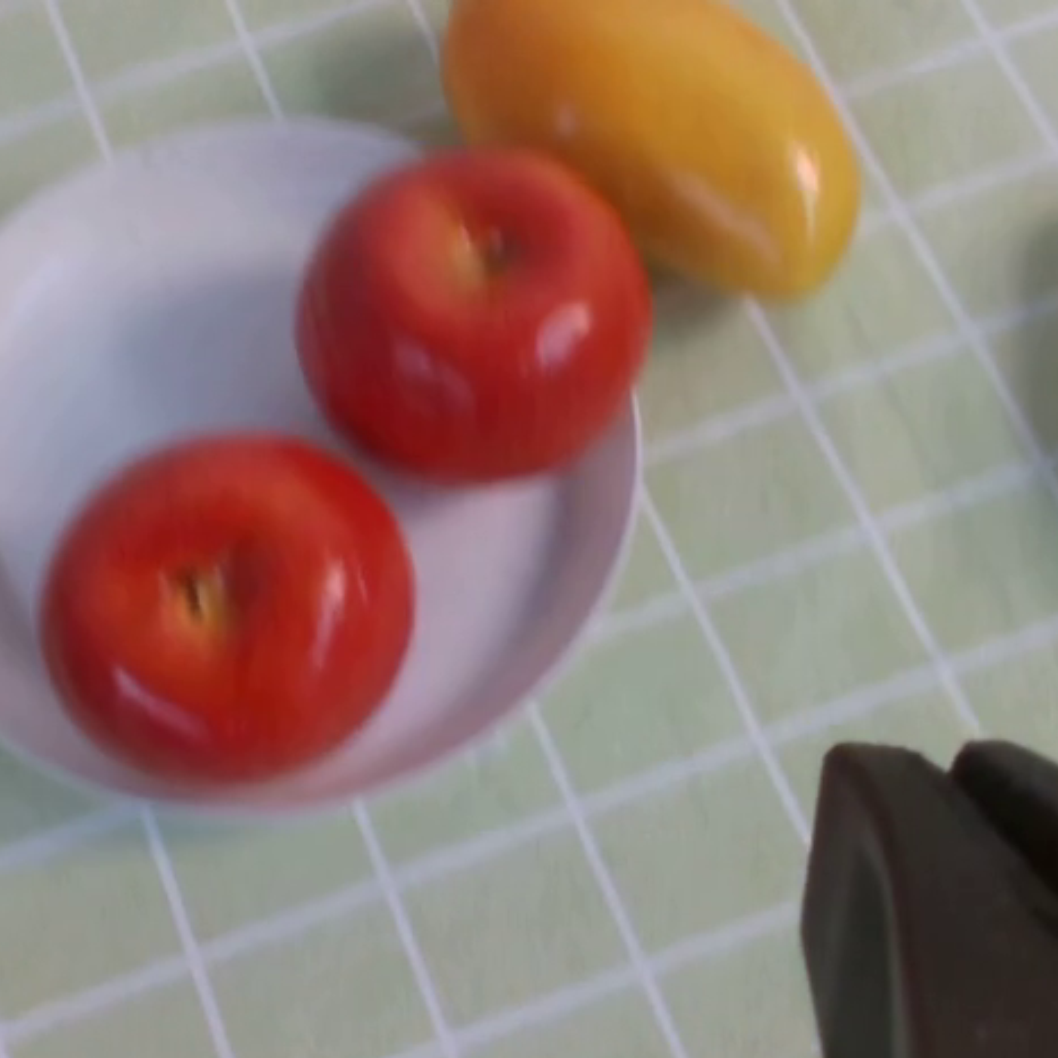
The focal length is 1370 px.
<question>If you reflected this image in a mirror held along its side edge, would the reflection show the fruit seen at (x=227, y=599) to the left or right of the apple seen at (x=474, y=304)?</question>
<answer>Right.</answer>
<question>In a mirrored, selfie-style preview of this shot, which way from the fruit seen at (x=227, y=599) is the apple seen at (x=474, y=304): left or right?</question>
<answer>Left.</answer>
